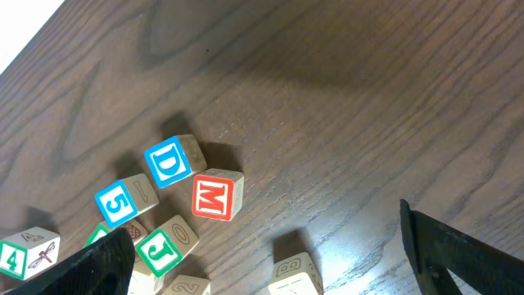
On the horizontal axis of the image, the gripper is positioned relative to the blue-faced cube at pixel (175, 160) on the right.
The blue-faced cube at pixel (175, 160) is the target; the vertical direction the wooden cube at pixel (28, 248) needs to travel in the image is up.
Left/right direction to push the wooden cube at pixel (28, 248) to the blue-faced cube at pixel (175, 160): right.
